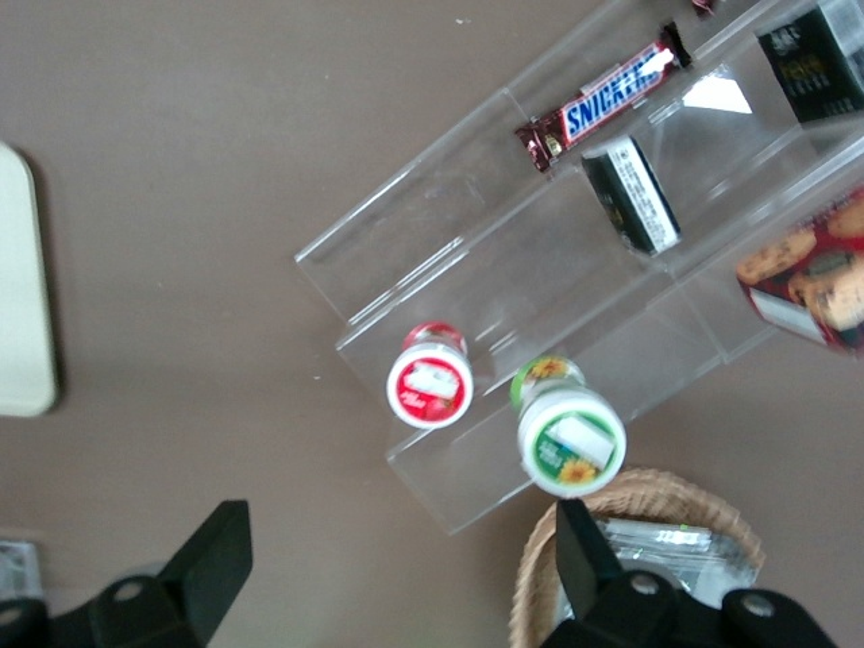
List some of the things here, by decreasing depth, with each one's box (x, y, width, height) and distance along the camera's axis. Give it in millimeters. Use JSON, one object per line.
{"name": "white plastic object", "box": [0, 144, 57, 272], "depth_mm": 522}
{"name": "woven basket", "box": [510, 468, 254, 180], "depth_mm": 509}
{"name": "clear plastic package", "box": [556, 518, 203, 106], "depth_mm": 472}
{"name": "snickers candy bar", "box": [516, 23, 175, 148], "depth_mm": 417}
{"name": "clear acrylic display stand", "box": [297, 0, 567, 532], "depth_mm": 400}
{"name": "white green lidded jar", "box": [386, 321, 88, 108], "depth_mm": 331}
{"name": "black box", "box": [582, 138, 98, 117], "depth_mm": 324}
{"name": "black box", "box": [757, 0, 107, 123], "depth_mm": 313}
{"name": "white green lidded jar", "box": [510, 356, 116, 142], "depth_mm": 272}
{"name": "red cookie box", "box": [736, 184, 128, 171], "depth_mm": 266}

